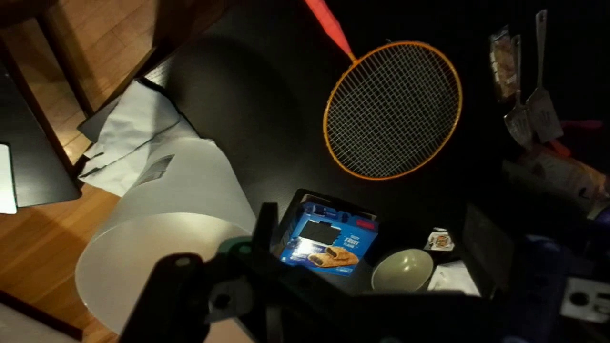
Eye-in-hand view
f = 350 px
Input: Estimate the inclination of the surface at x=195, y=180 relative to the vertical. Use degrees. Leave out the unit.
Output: 12
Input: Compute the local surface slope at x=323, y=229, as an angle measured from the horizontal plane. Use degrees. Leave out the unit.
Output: 1
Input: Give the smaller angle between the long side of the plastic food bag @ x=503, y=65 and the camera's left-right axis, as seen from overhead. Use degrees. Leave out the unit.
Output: 66
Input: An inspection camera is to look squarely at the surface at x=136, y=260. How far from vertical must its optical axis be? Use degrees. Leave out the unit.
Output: 11
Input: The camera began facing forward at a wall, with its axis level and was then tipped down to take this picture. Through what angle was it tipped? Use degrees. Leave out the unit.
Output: 58
